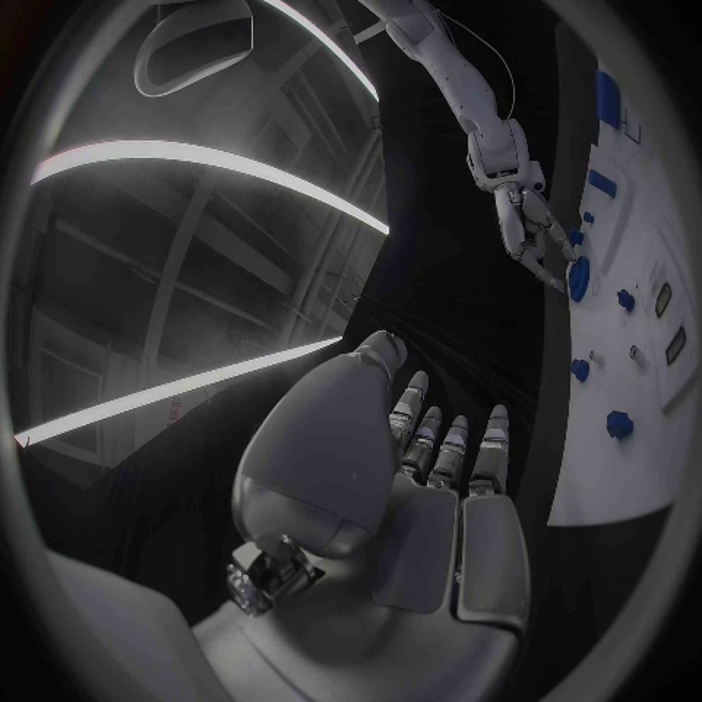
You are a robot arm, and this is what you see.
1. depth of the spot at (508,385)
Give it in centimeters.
83.6 centimeters
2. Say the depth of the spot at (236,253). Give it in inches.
73.4 inches
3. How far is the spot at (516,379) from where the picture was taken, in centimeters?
83.2 centimeters
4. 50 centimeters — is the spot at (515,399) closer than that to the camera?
no
